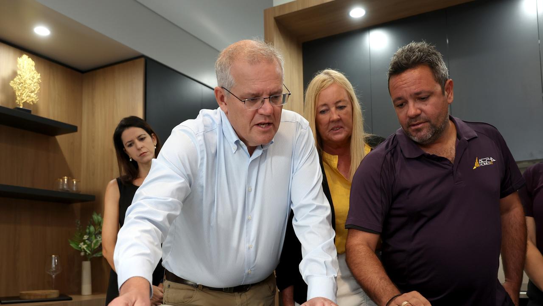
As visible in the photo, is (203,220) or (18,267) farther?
(18,267)

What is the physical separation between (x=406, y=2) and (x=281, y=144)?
2345 mm

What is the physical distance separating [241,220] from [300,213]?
18cm

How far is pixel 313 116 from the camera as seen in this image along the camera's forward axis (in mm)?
1932

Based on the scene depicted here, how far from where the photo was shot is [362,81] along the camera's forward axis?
3715 mm

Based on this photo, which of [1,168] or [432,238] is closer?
[432,238]

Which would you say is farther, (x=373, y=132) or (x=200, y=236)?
(x=373, y=132)

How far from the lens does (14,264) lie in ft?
12.8

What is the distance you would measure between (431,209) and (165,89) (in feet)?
12.0

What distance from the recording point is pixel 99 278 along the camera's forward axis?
4406mm

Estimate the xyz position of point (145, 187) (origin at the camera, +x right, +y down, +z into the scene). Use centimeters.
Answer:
(-32, 9, 123)

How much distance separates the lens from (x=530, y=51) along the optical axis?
3.20 meters

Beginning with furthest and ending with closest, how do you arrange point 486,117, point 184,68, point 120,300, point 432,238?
1. point 184,68
2. point 486,117
3. point 432,238
4. point 120,300

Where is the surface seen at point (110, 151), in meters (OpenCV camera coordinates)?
(-1.50, -0.01, 4.50)

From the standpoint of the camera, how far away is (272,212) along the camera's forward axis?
145 centimetres

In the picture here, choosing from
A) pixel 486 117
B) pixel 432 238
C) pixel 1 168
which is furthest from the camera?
pixel 1 168

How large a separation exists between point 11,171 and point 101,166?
2.55 feet

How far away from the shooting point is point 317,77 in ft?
6.43

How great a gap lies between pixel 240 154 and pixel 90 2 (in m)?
3.06

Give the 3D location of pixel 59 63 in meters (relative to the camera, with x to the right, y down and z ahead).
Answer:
(-2.02, -0.85, 4.59)

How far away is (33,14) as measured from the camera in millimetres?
3646

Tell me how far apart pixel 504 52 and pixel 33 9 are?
3.39 meters

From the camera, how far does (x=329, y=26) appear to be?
12.1ft
